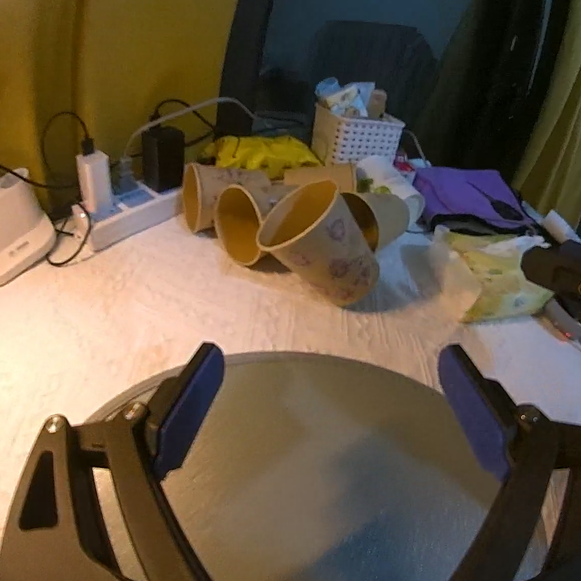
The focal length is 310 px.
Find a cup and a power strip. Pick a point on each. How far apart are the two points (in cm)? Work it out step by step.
Cup: pixel (312, 230), depth ~ 19.6 cm
Power strip: pixel (134, 212), depth ~ 27.4 cm
Gap in the image plane ~ 19.4 cm
Depth gap = 27.4 - 19.6 = 7.8 cm
Straight-line distance = sqrt(gap in the image plane**2 + depth gap**2) = sqrt(19.4**2 + 7.8**2) = 20.9 cm
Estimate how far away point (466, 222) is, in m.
0.391
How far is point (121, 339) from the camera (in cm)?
18.9
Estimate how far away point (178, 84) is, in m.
0.275
